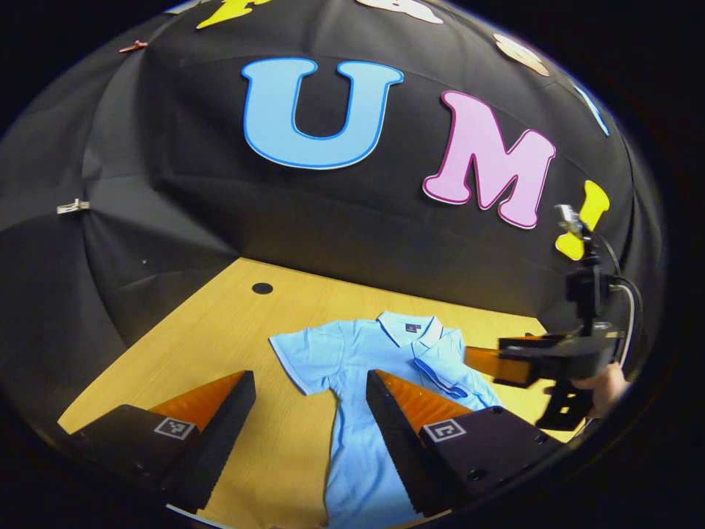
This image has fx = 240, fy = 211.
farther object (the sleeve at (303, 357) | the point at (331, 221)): the point at (331, 221)
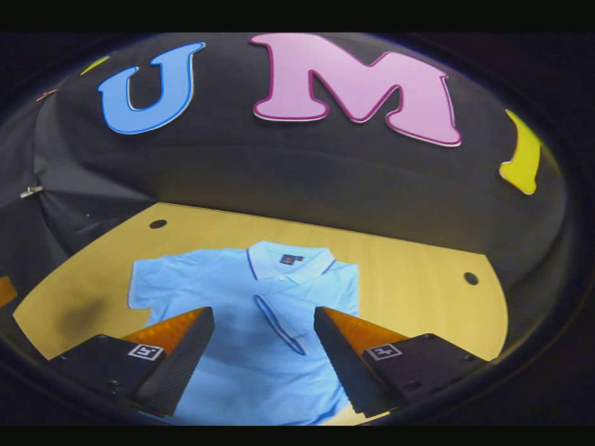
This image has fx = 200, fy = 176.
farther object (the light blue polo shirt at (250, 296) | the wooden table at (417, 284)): the wooden table
